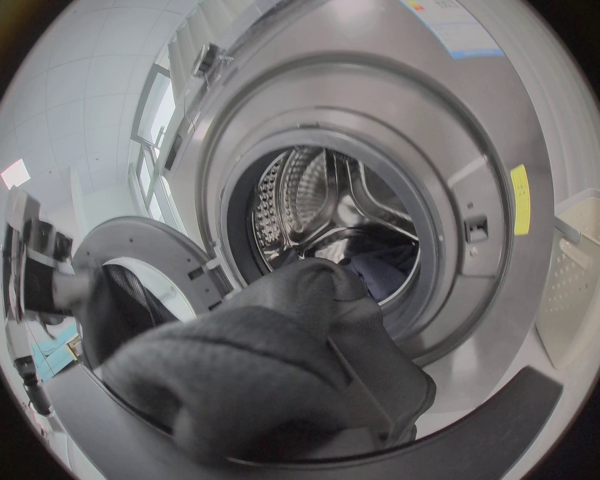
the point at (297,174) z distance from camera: 49.3 cm
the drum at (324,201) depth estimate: 45.6 cm
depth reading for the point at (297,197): 52.5 cm
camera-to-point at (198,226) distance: 30.2 cm
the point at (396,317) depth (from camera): 18.7 cm
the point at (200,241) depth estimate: 32.4 cm
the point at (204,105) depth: 17.2 cm
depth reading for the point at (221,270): 31.3 cm
